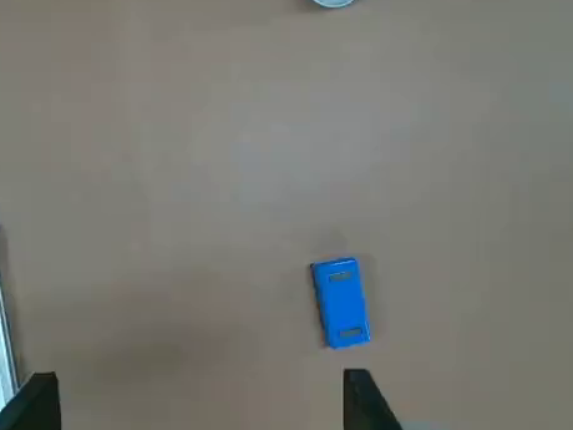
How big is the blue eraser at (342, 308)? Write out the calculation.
Real span ~ 11.2 cm
Endpoints: (333, 259), (350, 345)
Span in pixels = sqrt((350 - 333)**2 + (345 - 259)**2) = 88 px
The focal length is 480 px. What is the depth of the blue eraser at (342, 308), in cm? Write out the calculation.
Depth = focal length * real span / span in pixels = 480 * 11.2 / 88 = 61.1 cm
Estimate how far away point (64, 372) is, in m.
0.628
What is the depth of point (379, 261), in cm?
63.4
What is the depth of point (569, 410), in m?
0.638
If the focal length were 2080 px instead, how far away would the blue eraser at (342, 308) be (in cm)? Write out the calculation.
Depth = focal length * real span / span in pixels = 2080 * 11.2 / 88 = 264.7 cm
